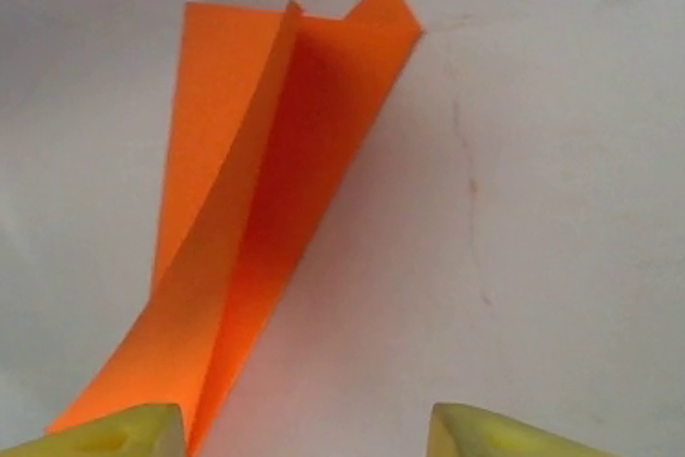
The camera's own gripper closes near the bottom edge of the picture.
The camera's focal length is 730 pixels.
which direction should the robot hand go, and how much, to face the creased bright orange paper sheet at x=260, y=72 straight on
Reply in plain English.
Correction is 12 millimeters to the left and 13 millimeters up.

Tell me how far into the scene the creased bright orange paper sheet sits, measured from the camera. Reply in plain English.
Depth: 188 millimeters.

